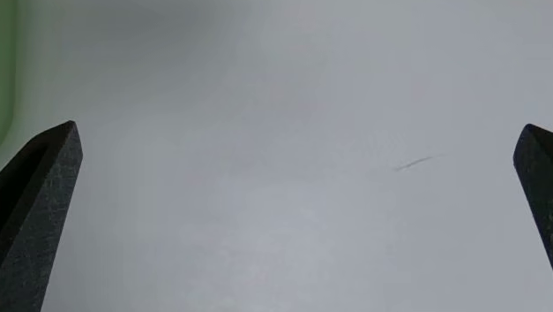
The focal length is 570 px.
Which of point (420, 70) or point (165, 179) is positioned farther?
point (420, 70)

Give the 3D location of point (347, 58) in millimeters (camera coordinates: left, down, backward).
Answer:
(-35, -49, -294)

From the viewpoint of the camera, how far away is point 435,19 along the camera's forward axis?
0.987 ft

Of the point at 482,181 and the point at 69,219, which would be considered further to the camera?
the point at 482,181

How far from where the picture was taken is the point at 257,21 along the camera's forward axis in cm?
28.2

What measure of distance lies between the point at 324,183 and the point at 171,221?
8.0cm

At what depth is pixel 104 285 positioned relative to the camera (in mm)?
281

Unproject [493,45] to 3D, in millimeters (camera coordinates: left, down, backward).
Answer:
(-114, -58, -309)

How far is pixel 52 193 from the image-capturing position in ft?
0.337

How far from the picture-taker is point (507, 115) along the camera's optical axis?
0.315 m

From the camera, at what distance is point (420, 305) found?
31.7 centimetres

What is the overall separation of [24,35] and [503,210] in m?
0.263

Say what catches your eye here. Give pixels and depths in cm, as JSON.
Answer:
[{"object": "tabletop", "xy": [294, 272], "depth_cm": 30.0}]

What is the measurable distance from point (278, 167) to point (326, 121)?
0.034m

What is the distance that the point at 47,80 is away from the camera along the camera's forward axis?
26.5 centimetres

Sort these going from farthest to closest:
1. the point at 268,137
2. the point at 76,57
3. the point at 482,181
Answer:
1. the point at 482,181
2. the point at 268,137
3. the point at 76,57

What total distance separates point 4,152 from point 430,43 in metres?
0.218

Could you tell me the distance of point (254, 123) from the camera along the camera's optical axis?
0.287 meters
